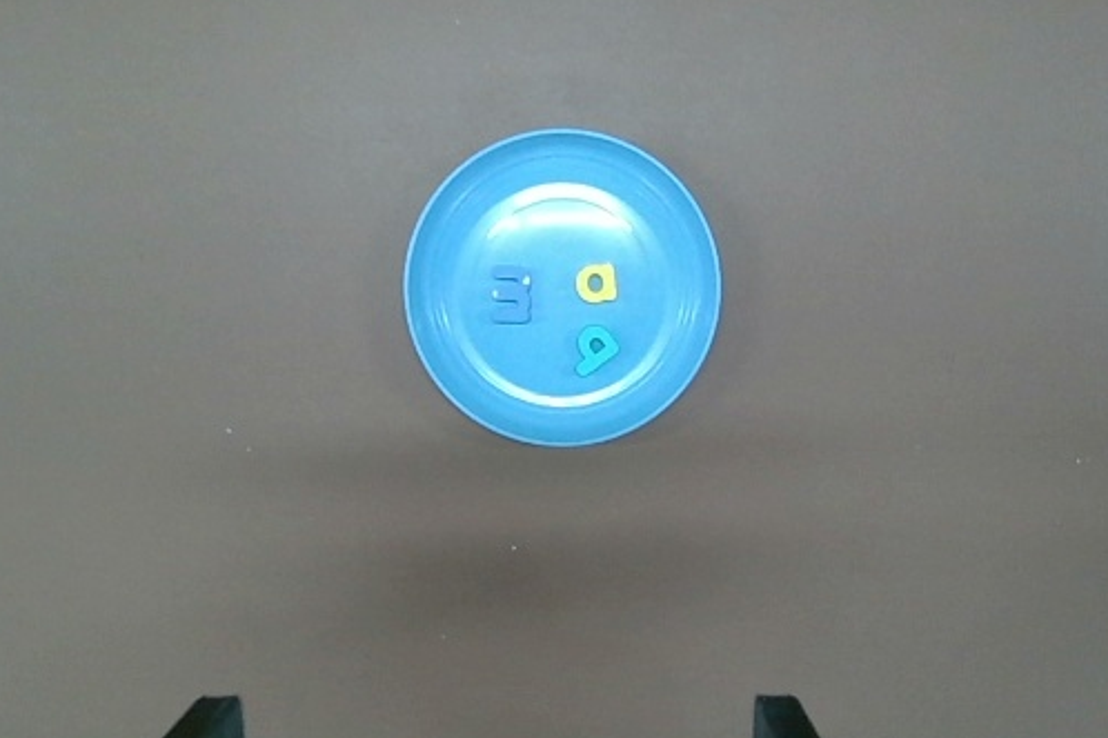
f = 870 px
(1) For a 0.5 metres opening, is the blue plate near [463, 347] narrow enough? (yes/no)
Solution: Yes
(2) Camera-to-blue plate near [463, 347] range (metres)? Use a full sentence.
Solution: The blue plate near [463, 347] appears at a camera distance of 0.559 metres.
